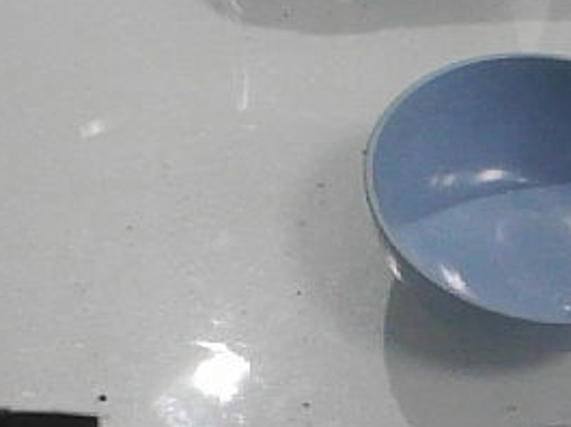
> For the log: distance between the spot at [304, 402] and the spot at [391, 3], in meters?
~0.24 meters.
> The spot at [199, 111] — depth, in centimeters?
~50 centimeters.
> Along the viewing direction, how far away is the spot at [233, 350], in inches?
~16 inches.
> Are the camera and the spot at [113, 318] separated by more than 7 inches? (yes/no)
Yes.
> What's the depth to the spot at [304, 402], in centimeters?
~40 centimeters.
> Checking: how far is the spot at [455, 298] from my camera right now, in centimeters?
~36 centimeters.
